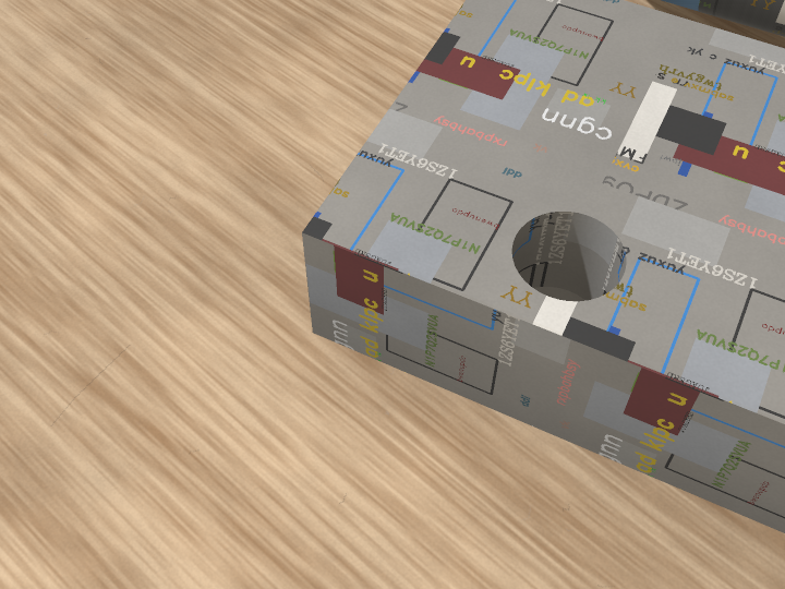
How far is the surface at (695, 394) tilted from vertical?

1°.

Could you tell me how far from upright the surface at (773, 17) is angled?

24°.

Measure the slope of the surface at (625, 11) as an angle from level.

0°.

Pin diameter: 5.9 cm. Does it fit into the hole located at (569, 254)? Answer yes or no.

No.

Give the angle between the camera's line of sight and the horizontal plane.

54°.

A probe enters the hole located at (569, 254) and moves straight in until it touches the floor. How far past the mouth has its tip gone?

3.2 cm.

